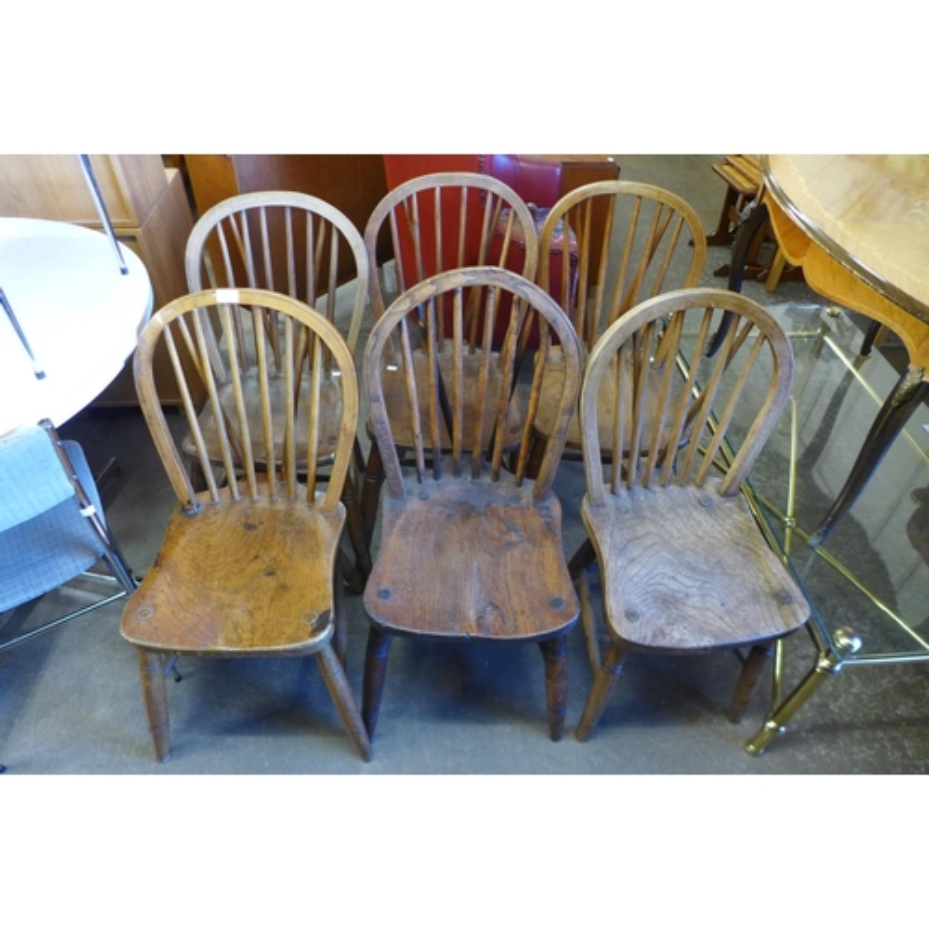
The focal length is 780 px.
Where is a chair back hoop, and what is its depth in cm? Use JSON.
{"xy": [456, 385], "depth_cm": 147.1}
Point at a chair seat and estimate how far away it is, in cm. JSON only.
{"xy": [690, 571], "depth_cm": 144.3}
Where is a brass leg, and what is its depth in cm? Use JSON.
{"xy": [805, 690], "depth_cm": 148.6}
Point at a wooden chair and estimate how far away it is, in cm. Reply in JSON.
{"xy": [467, 491], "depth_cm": 159.4}
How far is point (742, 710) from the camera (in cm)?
163.6
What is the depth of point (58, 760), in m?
1.594
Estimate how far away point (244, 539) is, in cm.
149.7
